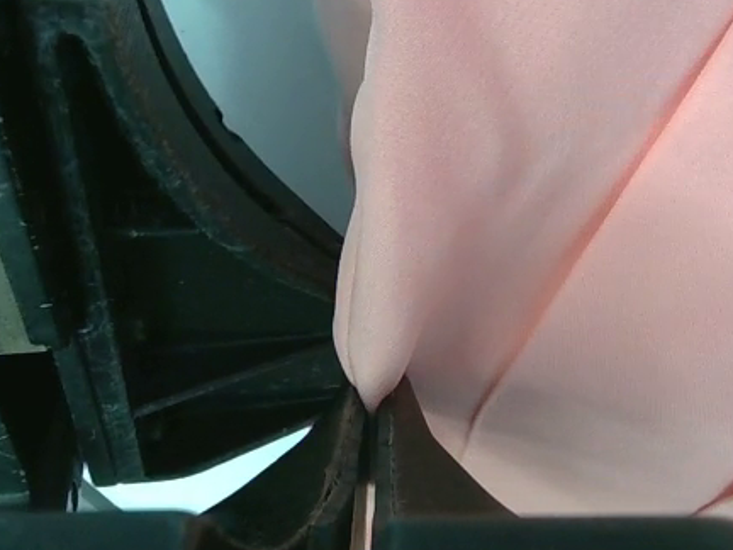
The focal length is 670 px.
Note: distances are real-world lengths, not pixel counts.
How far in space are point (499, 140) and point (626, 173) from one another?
0.025 m

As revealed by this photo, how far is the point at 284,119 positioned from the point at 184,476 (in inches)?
3.53

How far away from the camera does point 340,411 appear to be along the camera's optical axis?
0.116 meters

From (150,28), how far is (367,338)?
0.065 m

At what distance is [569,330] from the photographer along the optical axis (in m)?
0.140

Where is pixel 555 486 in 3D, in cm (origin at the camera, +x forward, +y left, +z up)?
(16.6, -4.8, -5.4)

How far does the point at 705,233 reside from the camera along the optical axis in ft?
0.391

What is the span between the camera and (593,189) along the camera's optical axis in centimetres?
12.4

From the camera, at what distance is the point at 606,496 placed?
0.159 metres

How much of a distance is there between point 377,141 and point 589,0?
4.1 centimetres

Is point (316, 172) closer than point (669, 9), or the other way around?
point (669, 9)

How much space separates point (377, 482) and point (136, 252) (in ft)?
0.194

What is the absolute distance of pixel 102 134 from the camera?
10.3 cm

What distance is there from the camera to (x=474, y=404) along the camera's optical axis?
163 millimetres

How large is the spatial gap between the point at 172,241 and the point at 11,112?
0.111 ft

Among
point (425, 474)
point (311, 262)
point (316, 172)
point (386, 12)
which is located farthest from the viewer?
point (316, 172)

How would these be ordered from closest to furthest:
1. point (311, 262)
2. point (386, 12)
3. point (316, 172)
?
point (386, 12), point (311, 262), point (316, 172)

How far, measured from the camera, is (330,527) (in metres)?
0.069

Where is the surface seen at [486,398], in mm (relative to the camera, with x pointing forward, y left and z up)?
(160, -29, -30)

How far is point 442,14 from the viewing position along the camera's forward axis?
0.109 m

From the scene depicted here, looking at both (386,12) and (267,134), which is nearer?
(386,12)

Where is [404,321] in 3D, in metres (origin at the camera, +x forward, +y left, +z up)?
(0.128, -0.007, -0.009)

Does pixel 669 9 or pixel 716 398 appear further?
pixel 716 398
